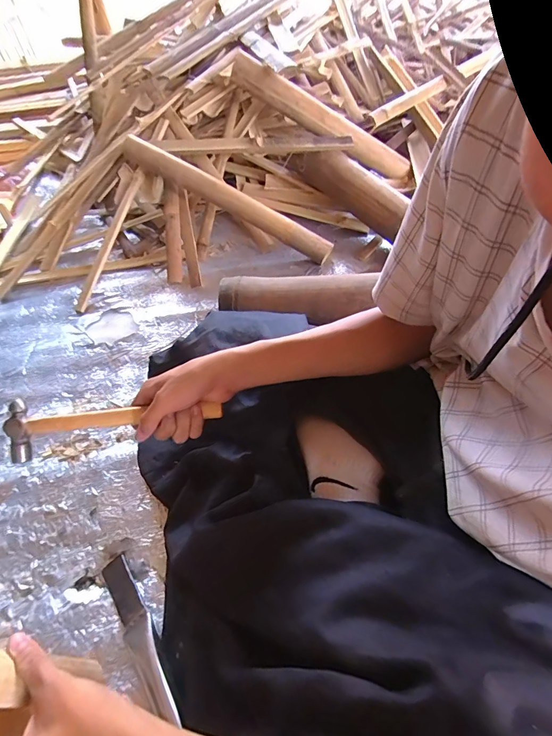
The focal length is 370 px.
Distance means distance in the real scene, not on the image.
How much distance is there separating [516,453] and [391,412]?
190mm

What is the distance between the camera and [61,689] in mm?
318

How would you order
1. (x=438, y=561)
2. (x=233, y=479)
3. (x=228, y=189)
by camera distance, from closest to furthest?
(x=438, y=561) < (x=233, y=479) < (x=228, y=189)

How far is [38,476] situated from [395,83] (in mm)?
1329

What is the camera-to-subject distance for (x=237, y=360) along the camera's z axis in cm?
44.7

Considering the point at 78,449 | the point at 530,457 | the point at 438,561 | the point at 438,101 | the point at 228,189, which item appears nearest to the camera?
the point at 530,457

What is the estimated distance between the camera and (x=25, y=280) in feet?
2.991

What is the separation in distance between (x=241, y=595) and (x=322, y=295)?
19.10 inches

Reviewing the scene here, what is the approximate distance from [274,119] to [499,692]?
1195mm

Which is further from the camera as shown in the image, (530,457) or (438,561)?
(438,561)

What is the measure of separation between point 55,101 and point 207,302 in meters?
1.169

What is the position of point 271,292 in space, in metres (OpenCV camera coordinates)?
(-0.008, -0.141, 0.692)

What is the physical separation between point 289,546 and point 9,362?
2.240 ft

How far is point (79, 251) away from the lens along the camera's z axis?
975 millimetres

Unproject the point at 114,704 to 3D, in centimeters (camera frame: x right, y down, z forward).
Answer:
(-14.0, 29.1, 32.2)

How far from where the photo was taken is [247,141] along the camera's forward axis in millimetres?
879

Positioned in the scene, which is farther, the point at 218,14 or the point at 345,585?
the point at 218,14

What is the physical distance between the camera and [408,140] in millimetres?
1015

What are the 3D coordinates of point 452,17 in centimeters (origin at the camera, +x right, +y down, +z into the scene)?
(55.5, -110.1, 116.6)

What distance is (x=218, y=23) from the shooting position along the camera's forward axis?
39.33 inches

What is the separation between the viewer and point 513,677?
0.896 ft

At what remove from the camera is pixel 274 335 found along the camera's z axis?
0.560 m

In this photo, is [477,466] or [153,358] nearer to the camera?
[477,466]
